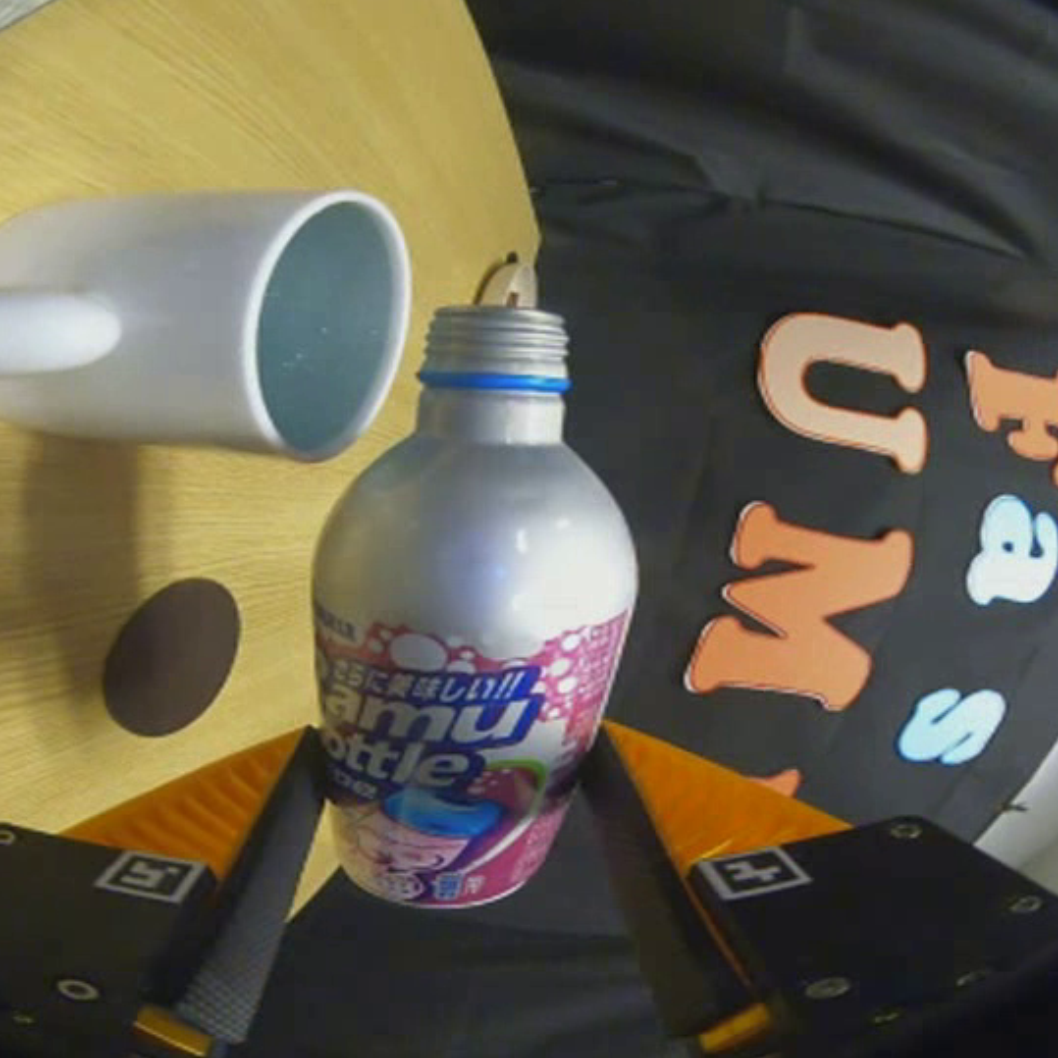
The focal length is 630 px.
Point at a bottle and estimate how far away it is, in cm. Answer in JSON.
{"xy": [476, 560], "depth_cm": 10.3}
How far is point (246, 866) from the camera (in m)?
0.08
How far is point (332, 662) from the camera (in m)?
0.12
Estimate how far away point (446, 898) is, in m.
0.13
